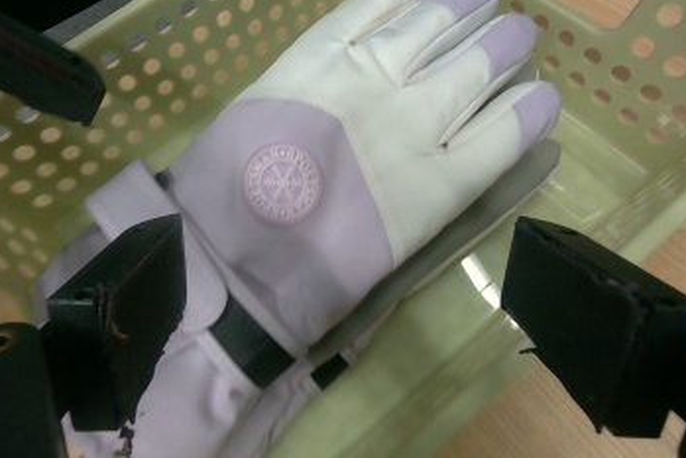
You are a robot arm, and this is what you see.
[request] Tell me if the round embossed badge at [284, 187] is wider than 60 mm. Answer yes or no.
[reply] no
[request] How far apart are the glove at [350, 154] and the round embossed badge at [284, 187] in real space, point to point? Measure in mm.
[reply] 29 mm
